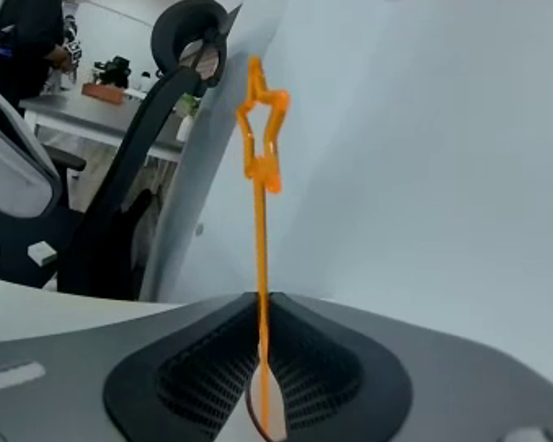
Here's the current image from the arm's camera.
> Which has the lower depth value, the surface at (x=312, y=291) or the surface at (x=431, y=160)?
The surface at (x=431, y=160)
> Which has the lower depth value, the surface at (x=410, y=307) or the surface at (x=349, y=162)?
The surface at (x=410, y=307)
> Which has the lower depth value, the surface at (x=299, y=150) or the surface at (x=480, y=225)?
The surface at (x=480, y=225)
